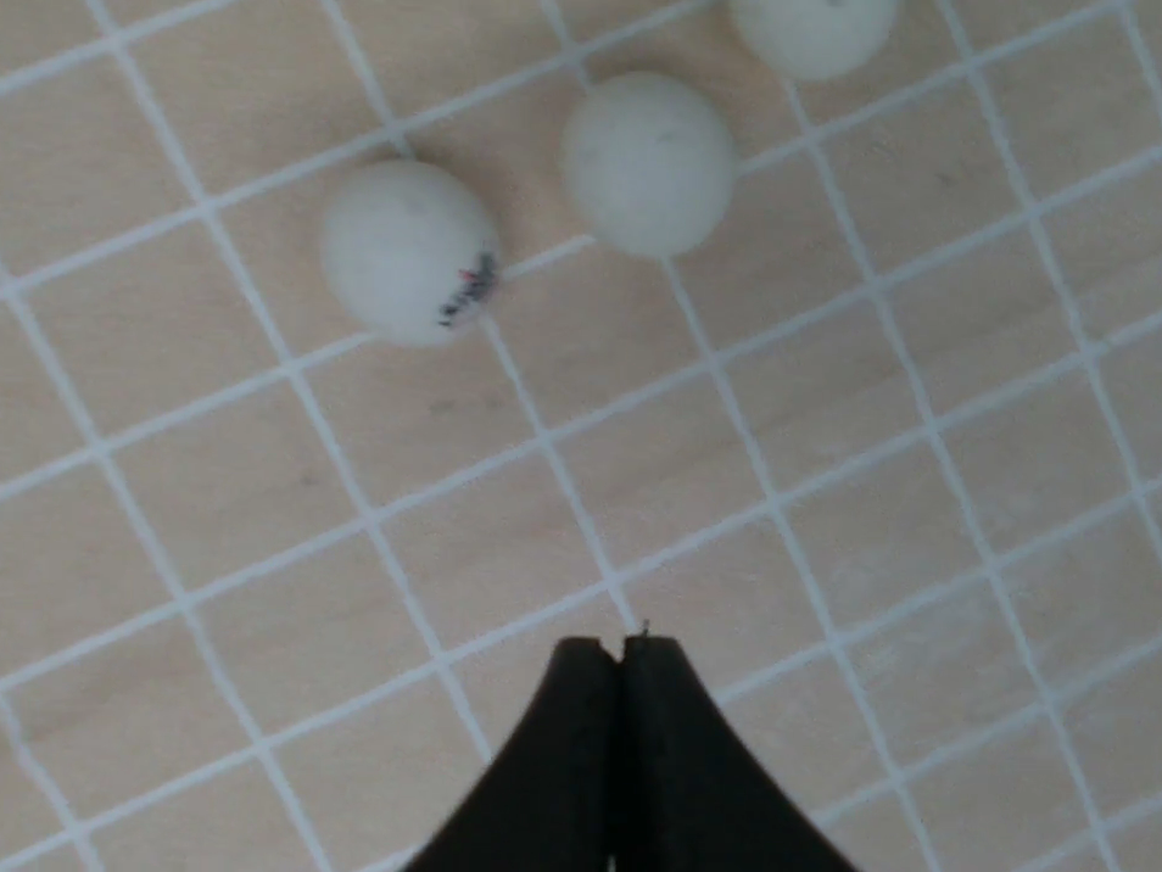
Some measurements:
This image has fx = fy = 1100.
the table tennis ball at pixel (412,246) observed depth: 22.6 cm
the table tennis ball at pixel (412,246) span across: 3.7 cm
